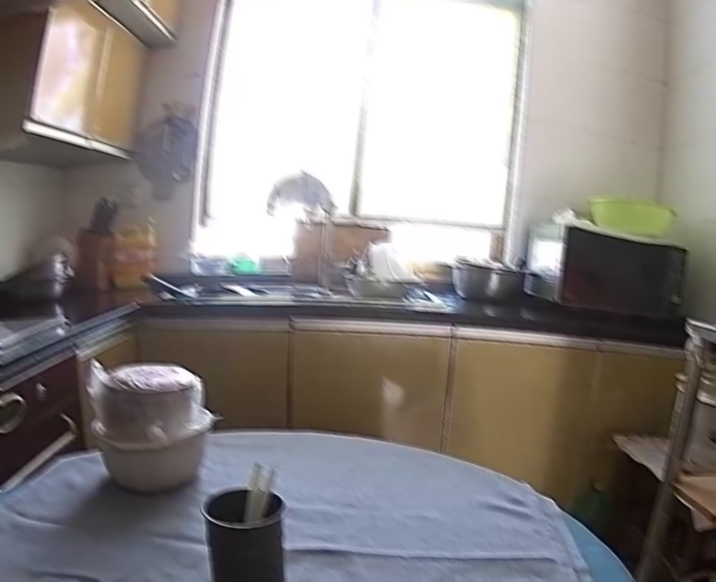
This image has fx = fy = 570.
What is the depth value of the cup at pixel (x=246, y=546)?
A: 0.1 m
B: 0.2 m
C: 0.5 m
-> C
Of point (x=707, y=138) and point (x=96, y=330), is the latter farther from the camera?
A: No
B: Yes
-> A
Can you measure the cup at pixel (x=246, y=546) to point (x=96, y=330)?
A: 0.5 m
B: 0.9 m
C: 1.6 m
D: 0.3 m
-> B
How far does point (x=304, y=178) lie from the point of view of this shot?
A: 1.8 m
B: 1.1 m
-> A
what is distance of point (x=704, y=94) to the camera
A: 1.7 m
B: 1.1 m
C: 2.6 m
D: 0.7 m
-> A
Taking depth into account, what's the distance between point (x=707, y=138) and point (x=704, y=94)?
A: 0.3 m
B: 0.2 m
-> B
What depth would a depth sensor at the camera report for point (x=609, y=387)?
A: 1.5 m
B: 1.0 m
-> A
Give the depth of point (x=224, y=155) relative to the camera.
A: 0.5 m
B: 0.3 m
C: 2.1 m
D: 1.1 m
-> C
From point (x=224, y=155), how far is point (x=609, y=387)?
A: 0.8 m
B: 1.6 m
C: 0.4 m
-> B
